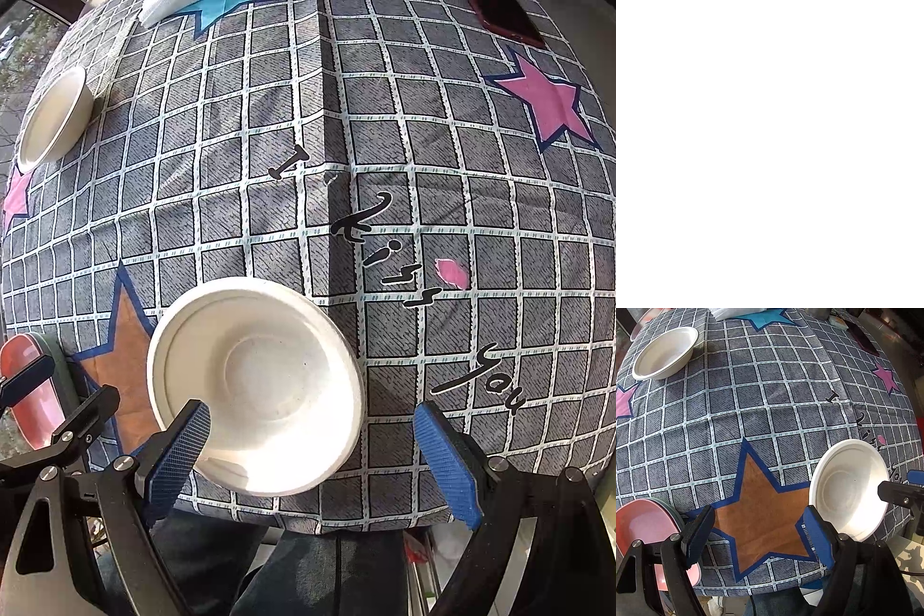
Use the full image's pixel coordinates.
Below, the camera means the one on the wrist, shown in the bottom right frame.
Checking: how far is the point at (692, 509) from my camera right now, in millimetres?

265 millimetres

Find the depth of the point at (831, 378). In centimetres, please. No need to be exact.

33 centimetres

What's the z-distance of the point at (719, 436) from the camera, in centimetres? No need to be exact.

29 centimetres

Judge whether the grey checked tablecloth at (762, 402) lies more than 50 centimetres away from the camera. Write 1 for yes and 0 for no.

0

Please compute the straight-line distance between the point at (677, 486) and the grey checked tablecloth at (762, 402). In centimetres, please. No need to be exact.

26 centimetres

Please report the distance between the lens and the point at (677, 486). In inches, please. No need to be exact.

10 inches

